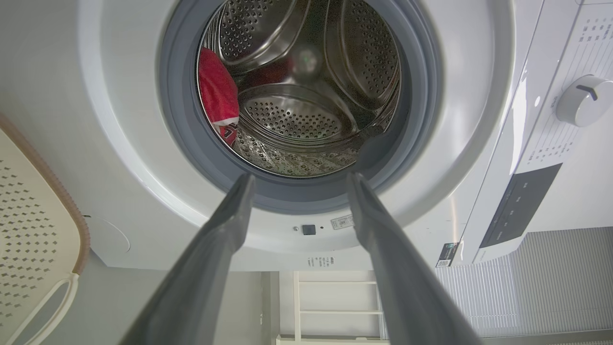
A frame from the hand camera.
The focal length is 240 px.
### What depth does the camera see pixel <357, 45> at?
582 millimetres

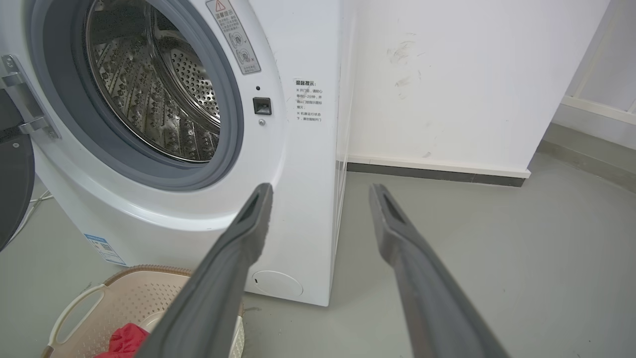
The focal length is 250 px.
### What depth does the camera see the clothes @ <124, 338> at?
442 millimetres

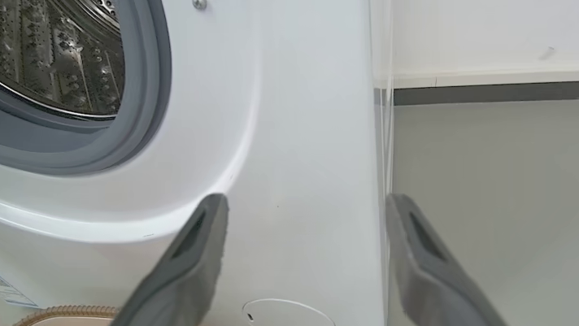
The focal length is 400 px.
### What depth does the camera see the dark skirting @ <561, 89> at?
818 millimetres

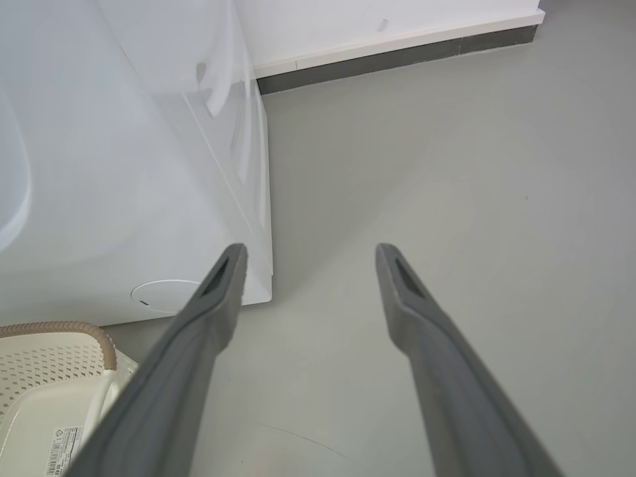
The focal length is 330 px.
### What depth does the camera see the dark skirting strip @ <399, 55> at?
795 millimetres

